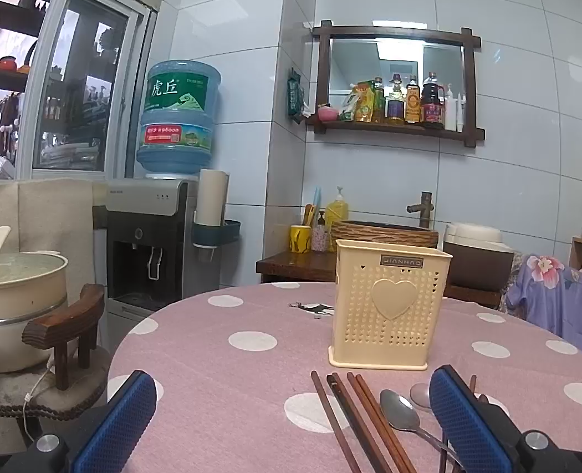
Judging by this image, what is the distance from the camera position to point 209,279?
1155 millimetres

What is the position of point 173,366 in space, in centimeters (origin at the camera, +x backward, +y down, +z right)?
(-36.9, 15.3, -14.3)

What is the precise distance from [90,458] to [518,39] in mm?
1848

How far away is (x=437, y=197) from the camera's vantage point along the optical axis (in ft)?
4.415

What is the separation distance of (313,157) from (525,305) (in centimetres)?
105.5

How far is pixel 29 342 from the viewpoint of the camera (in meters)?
0.374

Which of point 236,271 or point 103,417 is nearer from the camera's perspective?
point 103,417

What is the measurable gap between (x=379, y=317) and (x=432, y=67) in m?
1.361

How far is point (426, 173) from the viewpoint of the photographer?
4.439 feet

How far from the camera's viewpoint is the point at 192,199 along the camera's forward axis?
98.6cm

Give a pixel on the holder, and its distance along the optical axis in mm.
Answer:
(389,304), 389 mm

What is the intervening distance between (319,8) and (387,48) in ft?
1.349

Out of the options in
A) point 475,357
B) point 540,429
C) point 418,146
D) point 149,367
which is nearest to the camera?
point 540,429

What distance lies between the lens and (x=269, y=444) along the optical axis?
246mm

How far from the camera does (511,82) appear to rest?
46.47 inches

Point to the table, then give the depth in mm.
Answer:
(209,373), 363 mm

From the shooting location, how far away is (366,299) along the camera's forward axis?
391 mm

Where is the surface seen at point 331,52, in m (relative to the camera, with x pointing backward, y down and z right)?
(-1.441, -0.879, 0.189)

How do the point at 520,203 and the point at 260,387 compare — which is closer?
the point at 260,387
